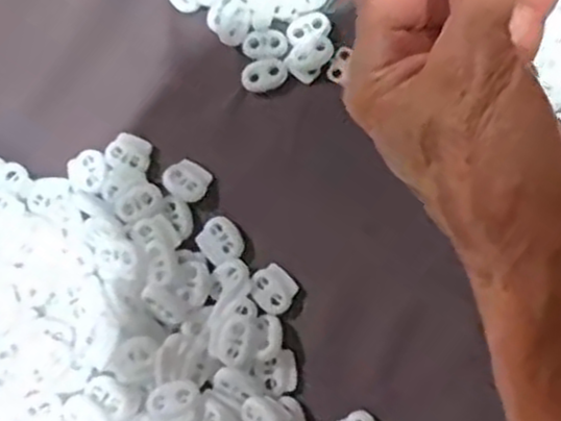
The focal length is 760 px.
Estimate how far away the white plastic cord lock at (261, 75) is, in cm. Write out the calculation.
Opposite edges: (240, 75), (288, 75)
Actual span: about 2.4 cm
Span in pixels = 288 - 240 = 48 px
Depth = focal length * actual span / span in pixels = 760 * 2.4 / 48 = 38.0 cm
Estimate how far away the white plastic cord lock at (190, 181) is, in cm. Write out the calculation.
Opposite edges: (164, 170), (206, 192)
Actual span: about 2.3 cm
Span in pixels = sqrt((206 - 164)^2 + (192 - 170)^2) = 47 px
Depth = focal length * actual span / span in pixels = 760 * 2.3 / 47 = 37.2 cm
